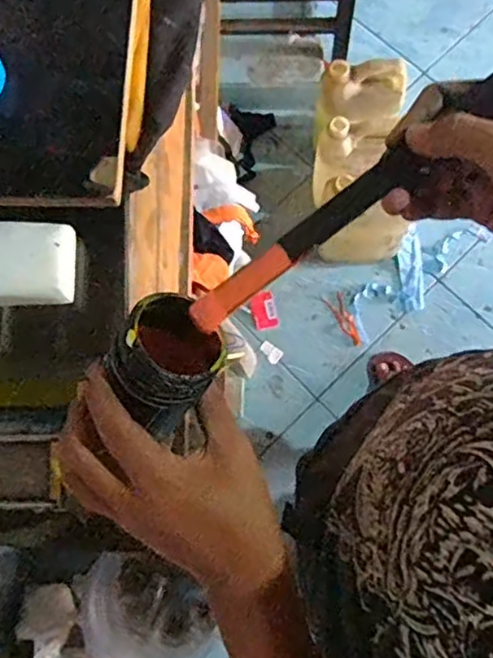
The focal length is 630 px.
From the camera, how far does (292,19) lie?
1401mm

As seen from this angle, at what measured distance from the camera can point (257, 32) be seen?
1.435m

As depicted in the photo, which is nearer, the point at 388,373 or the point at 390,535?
the point at 390,535

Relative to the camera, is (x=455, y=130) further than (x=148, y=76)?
No

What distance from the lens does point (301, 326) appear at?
4.803ft

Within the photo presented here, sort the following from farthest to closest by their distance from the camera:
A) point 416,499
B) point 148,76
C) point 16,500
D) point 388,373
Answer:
point 388,373 > point 148,76 > point 16,500 > point 416,499

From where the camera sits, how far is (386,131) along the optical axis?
126.3 centimetres

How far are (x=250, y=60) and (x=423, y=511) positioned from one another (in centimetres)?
137.0

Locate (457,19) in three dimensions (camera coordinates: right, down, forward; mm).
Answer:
(552, -813, 1618)

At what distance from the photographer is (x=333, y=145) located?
1.254 m

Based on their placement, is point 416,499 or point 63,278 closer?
point 416,499

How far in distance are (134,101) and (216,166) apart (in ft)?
2.116

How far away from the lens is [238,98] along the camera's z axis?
1.528 m

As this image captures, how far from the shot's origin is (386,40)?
161.8 cm

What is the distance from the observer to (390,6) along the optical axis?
1.618 m

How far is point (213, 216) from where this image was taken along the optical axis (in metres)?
1.066

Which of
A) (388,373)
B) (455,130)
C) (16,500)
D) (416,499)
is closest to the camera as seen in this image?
(455,130)

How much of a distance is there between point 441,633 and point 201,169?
910 millimetres

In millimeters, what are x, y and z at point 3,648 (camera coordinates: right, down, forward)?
(-432, 564, 1145)

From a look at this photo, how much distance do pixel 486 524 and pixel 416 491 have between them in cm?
5.2

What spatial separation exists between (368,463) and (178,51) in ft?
1.209

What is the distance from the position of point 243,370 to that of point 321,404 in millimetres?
191

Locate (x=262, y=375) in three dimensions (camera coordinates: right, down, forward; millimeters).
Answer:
(35, 102, 1418)
